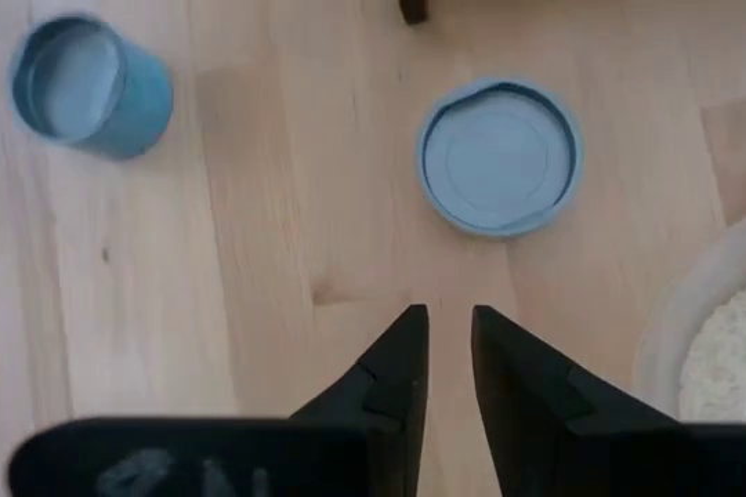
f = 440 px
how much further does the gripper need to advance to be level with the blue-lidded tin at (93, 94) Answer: 12.5 cm
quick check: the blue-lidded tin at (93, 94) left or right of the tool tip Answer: left
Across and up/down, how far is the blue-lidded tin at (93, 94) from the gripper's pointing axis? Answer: left 16.1 cm, then up 5.1 cm
